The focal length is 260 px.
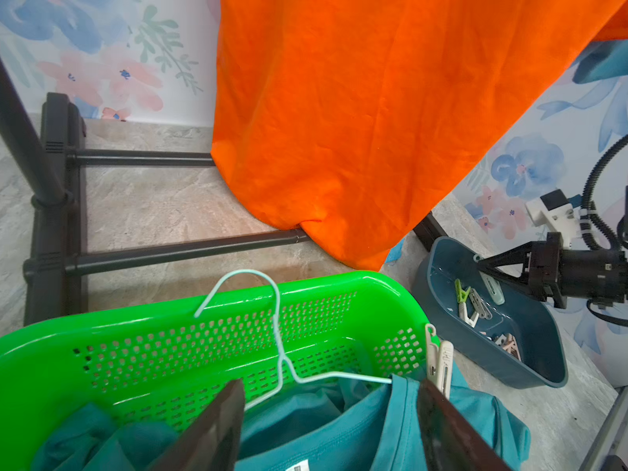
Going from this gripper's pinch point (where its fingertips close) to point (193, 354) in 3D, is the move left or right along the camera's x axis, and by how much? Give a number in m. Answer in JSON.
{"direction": "left", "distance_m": 0.114}

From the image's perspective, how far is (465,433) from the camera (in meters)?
0.064

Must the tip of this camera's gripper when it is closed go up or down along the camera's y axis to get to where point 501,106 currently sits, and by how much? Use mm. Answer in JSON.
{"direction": "up", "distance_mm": 155}

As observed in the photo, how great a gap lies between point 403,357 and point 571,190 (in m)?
0.562

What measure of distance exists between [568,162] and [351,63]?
57.3 centimetres

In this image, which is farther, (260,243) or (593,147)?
(593,147)

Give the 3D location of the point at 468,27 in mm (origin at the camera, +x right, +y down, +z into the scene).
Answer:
(132, -166, 219)

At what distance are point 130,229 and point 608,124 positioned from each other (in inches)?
33.01

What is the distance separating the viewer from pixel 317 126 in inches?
12.86

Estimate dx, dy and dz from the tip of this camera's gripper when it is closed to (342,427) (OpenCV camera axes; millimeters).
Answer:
(19, 104, 130)

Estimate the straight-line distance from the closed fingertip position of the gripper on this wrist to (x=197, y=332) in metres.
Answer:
0.170

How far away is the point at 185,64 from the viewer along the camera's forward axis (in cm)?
45.9

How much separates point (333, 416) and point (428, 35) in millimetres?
349

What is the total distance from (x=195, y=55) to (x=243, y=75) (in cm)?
16.8

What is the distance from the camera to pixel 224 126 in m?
0.421

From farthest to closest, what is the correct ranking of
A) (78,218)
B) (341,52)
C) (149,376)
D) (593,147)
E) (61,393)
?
1. (593,147)
2. (78,218)
3. (341,52)
4. (149,376)
5. (61,393)

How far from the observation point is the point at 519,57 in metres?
0.198

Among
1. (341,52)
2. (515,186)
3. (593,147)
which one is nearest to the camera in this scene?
(341,52)

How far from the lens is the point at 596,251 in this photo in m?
0.297

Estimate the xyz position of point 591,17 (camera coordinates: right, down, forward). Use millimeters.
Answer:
(194, -143, 174)

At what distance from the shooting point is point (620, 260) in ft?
0.908

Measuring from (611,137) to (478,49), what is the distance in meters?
0.513

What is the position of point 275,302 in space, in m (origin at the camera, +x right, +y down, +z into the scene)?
(-0.035, 0.059, 0.246)

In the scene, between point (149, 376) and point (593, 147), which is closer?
point (149, 376)

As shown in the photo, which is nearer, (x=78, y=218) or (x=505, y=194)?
(x=78, y=218)

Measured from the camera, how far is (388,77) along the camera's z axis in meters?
0.272

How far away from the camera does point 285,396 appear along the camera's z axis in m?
0.265
